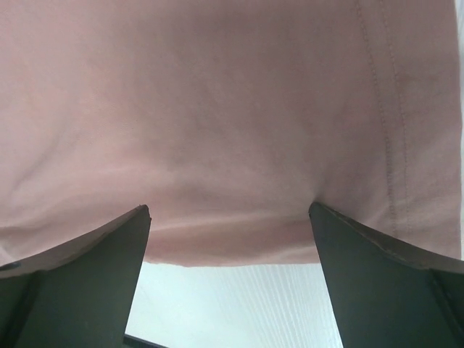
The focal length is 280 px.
Operator: How far forward must the end effector still travel before its fingertips draw level with the pink cloth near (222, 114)?
Robot: About 0.029 m.
Operator: What lateral offset do the fingertips have to make up to be aligned with the pink cloth?
Robot: 0.004 m to the left.
